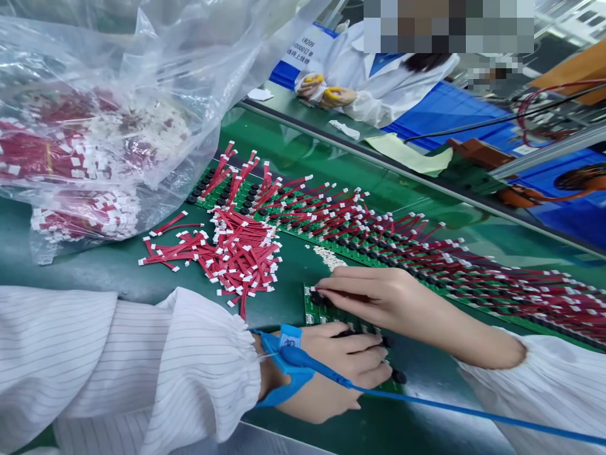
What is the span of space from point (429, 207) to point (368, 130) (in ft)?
1.458

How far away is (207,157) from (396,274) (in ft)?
0.798

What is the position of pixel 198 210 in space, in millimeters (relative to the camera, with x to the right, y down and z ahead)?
(-124, -29, 225)

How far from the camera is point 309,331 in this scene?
207mm

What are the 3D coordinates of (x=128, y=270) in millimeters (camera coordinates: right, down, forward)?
(-155, 56, 142)

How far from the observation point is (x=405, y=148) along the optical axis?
874 mm

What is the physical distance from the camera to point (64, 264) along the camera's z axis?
111 millimetres

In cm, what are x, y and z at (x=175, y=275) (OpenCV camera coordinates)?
(-11.8, 6.4, 16.7)

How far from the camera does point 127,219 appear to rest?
0.124 m

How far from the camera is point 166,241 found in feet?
0.580

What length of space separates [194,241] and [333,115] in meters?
0.902

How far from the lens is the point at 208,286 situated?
0.603 feet

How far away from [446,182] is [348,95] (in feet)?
1.573

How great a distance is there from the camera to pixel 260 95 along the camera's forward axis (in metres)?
0.585

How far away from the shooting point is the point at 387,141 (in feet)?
2.815

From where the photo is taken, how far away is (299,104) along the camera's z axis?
0.778 m
